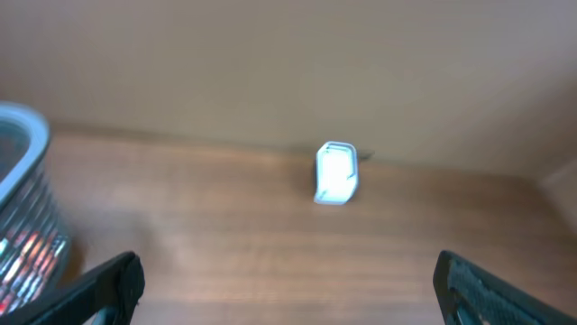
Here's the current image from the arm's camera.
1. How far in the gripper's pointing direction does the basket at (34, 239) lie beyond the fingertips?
8.9 in
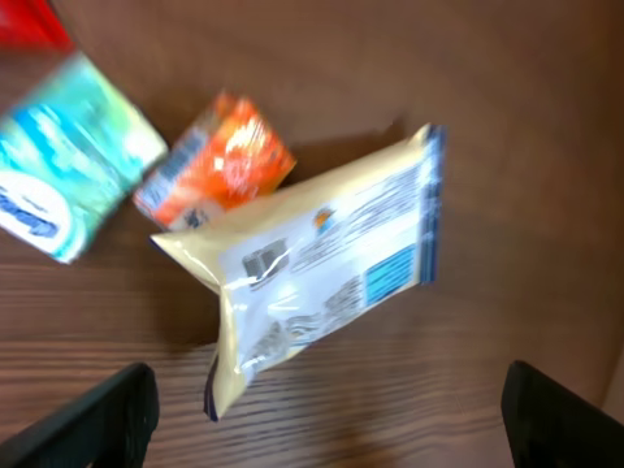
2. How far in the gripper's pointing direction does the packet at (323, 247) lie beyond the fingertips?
5.9 in
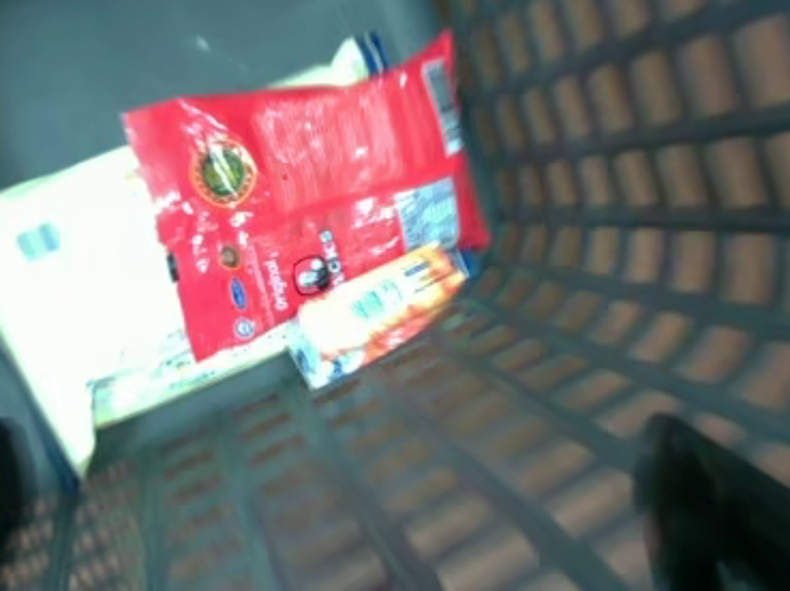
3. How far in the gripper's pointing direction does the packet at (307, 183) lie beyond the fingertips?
8.4 in
